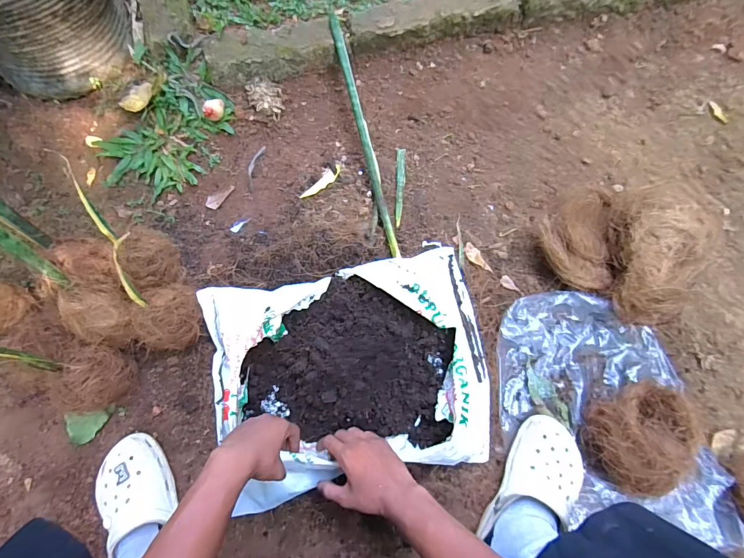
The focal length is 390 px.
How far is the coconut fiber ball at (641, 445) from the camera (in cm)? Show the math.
Edges: (580, 438), (702, 438)
Physical span ≈ 18.1 cm
Span in pixels = 702 − 580 = 122 px
Depth = focal length × physical span / span in pixels = 390 × 18.1 / 122 = 57.9 cm
